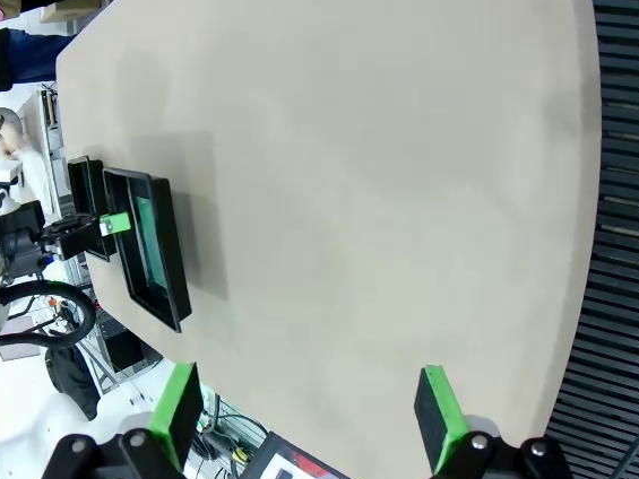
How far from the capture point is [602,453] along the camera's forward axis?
19.0 cm

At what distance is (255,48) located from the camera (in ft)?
1.053

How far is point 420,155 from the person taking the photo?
0.255 m

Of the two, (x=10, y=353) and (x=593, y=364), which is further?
(x=10, y=353)

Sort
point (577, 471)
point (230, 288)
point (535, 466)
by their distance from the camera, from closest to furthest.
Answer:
point (535, 466) → point (577, 471) → point (230, 288)

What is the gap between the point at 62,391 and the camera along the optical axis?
1.664 meters

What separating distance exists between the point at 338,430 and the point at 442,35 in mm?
375

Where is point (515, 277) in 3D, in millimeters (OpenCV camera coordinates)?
(124, 22, 234)

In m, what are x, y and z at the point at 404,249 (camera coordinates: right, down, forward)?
(0.061, 0.007, 0.285)

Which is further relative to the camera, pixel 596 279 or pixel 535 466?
pixel 596 279

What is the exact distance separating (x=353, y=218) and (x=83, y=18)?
3437 mm

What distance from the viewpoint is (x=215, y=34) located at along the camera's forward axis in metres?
0.347

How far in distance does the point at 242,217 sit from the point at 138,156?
22.8 centimetres

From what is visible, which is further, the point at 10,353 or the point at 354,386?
the point at 10,353

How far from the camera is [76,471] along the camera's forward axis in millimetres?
71

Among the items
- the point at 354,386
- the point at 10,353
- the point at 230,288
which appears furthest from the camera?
the point at 10,353

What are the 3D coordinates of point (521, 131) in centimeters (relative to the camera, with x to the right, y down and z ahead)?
(11.6, -6.3, 20.7)

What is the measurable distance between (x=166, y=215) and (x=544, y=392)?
0.392 metres

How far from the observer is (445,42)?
220 millimetres

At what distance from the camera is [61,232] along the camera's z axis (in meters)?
0.421

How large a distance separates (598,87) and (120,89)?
1.850 ft

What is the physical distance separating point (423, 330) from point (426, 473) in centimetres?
15.6

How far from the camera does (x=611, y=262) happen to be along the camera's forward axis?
174mm
